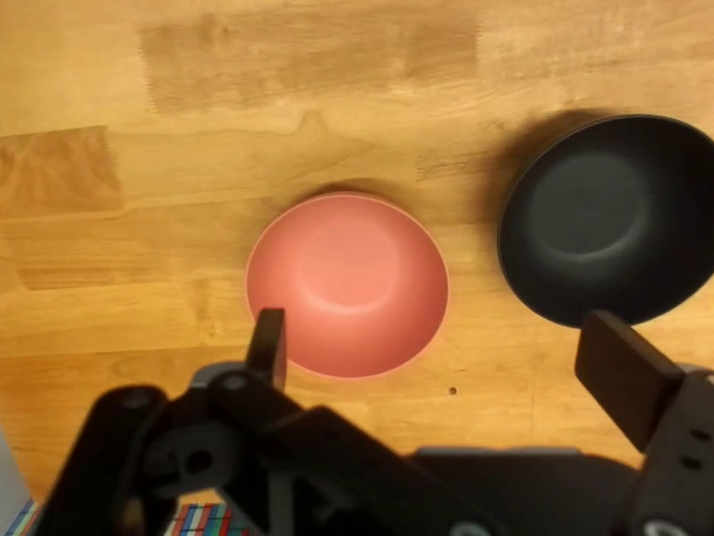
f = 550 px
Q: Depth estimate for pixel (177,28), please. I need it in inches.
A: ~17.4 in.
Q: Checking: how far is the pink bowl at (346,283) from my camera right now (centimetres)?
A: ~52.5 cm.
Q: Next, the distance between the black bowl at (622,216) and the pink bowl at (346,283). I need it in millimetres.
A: ~251 mm.
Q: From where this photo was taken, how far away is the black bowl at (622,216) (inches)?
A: ~19.4 in.
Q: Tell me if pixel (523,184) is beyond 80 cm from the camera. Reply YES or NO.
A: NO.
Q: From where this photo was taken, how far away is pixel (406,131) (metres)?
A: ~0.470 m.
